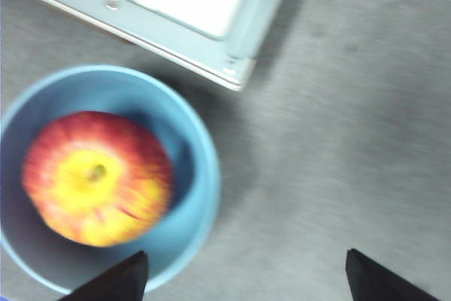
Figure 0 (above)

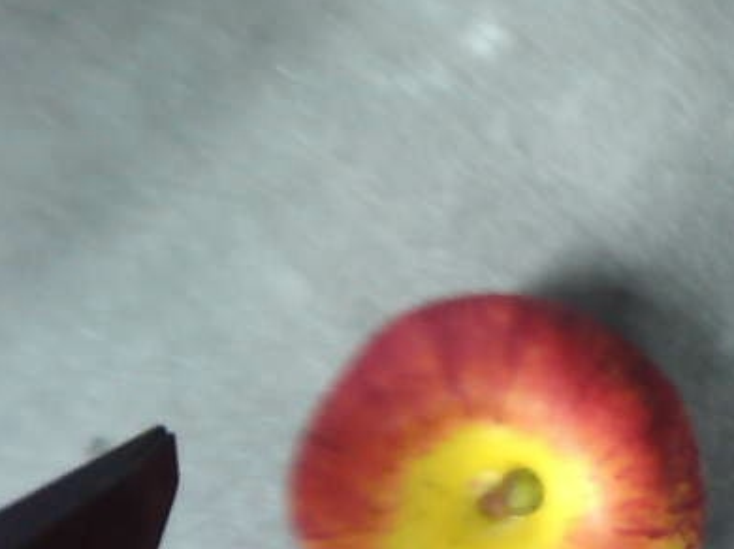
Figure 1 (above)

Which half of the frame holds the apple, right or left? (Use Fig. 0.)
left
